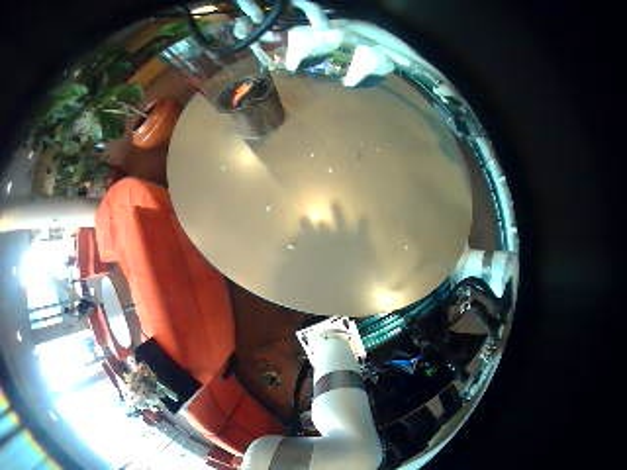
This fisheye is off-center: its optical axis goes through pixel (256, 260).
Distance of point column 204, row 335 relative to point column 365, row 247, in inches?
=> roughly 35.2 in
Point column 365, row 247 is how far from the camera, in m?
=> roughly 0.215 m
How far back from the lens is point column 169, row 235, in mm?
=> roughly 784 mm
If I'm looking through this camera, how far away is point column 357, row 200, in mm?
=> roughly 212 mm
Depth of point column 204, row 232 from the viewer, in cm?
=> roughly 31.9 cm
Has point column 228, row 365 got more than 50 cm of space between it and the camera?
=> yes
